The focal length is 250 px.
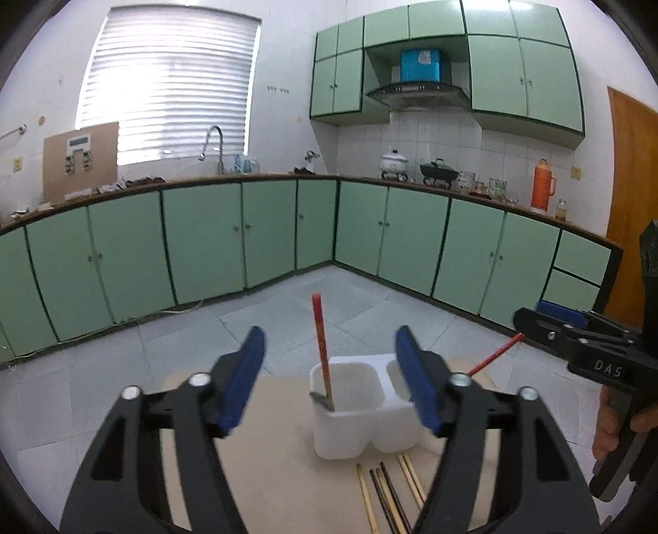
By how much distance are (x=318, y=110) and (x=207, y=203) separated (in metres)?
1.530

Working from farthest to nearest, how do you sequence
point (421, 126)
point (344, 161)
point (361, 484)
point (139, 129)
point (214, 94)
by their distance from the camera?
point (344, 161), point (421, 126), point (214, 94), point (139, 129), point (361, 484)

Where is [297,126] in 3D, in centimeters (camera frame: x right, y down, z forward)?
(-31.8, -138.1, 214.9)

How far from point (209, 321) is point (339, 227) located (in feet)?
4.282

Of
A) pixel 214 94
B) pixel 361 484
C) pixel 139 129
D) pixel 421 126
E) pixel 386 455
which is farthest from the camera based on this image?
pixel 421 126

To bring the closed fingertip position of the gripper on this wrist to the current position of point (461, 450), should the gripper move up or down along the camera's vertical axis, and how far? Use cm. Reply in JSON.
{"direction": "down", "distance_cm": 1.8}

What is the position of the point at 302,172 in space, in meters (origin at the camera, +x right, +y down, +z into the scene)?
(-0.214, -0.753, 1.854)

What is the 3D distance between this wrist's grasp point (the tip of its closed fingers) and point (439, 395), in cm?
6.6

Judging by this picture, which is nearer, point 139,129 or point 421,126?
point 139,129

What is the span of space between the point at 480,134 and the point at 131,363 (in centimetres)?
274.4

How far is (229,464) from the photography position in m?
0.226

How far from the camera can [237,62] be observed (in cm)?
147.4

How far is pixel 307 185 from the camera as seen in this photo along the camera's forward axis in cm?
180.0

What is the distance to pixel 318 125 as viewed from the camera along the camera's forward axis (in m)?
2.315

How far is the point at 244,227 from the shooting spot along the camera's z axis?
1505 mm

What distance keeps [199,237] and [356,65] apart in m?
1.885

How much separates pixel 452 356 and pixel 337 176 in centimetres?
158.3

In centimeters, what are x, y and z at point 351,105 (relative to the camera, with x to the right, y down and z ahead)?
(17.8, -140.6, 182.7)

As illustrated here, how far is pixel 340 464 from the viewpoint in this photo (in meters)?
0.247

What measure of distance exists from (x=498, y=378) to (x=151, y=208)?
78.46 inches

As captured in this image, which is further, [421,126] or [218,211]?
[421,126]

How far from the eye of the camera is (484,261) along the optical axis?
134.3 centimetres

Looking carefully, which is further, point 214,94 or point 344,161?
point 344,161

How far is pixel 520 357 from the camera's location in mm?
1109

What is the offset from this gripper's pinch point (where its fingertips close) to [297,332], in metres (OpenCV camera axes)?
(-0.176, 0.304, 1.201)

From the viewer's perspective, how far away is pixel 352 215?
79.04 inches

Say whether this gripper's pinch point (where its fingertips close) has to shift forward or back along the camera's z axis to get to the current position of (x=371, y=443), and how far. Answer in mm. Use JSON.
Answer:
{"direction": "forward", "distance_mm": 147}
